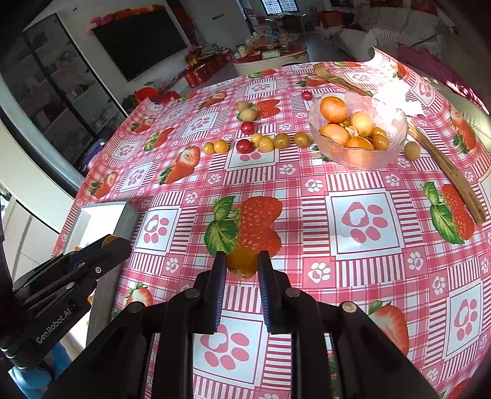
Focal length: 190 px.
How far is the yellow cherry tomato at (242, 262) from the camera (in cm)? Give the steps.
Physical size ≈ 2.0 cm
Edge pixels: (242, 246), (242, 278)
Size in the image = 278 − 246 = 32 px
Distance from the camera = focal length × physical size ÷ size in the image = 190 × 2.0 ÷ 32 = 11.9 cm
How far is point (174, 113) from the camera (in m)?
0.48
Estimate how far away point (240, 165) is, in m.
0.25
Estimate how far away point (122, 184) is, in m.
0.36
